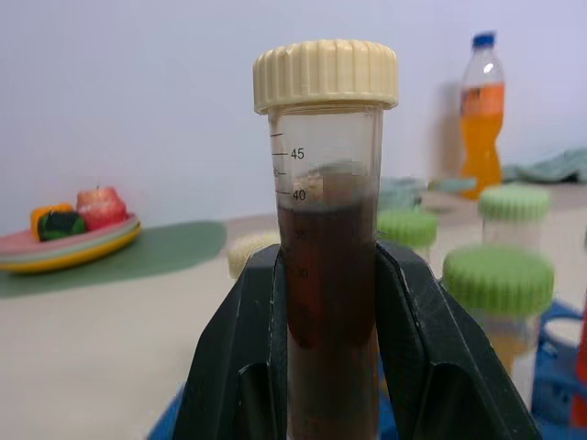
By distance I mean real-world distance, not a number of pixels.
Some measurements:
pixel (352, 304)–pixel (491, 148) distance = 22.7 inches.
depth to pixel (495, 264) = 4.7 inches.
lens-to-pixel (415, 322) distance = 2.5 inches.
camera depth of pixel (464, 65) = 23.5 inches.
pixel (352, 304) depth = 3.3 inches.
